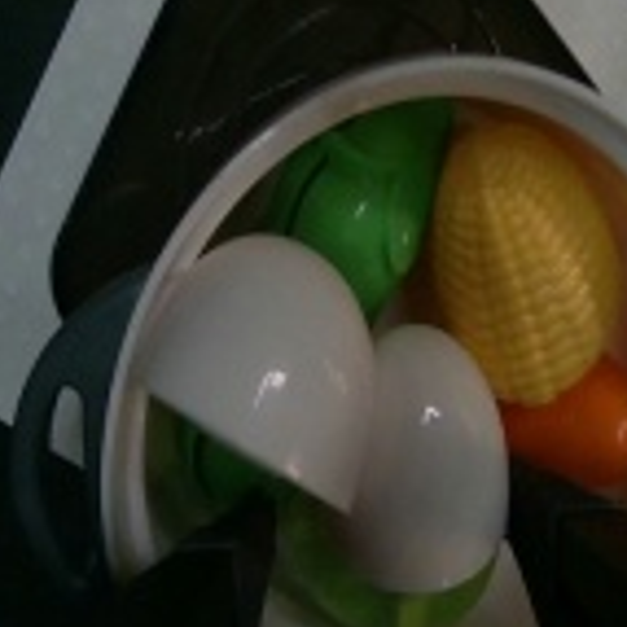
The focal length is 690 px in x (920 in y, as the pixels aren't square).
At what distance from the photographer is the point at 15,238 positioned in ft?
0.56

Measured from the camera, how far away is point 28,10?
0.17 m

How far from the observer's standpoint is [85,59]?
6.54 inches

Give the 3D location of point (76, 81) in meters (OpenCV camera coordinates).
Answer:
(-0.054, -0.040, 0.167)

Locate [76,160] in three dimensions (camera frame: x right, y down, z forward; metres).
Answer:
(-0.055, -0.027, 0.170)

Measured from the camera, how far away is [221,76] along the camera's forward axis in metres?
0.18

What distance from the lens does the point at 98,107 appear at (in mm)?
169

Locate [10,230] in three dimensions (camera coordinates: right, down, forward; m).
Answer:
(-0.070, -0.014, 0.169)

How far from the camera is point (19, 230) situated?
0.555 ft

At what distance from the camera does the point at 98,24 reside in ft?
0.54

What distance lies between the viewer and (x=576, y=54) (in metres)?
0.20

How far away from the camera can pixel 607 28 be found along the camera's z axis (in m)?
0.20
